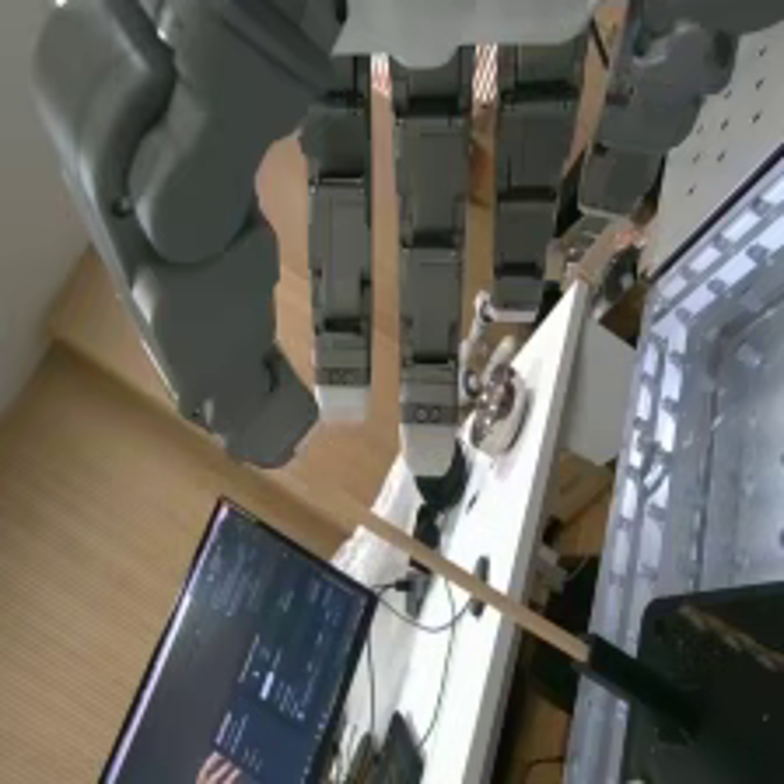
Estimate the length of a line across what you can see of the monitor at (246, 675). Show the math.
Real size ≈ 32.1 cm
Edge pixels: (163, 640), (337, 714)
Apparent size = sqrt((337 - 163)^2 + (714 - 640)^2) = 189 px
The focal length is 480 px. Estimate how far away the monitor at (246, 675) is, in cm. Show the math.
Distance = focal length * real size / apparent size = 480 * 32.1 / 189 = 81.5 cm
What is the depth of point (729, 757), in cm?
15.3
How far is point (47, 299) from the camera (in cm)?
245.8
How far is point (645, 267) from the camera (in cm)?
191.6
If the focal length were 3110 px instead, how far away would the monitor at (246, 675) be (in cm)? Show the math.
Distance = focal length * real size / apparent size = 3110 * 32.1 / 189 = 528.2 cm
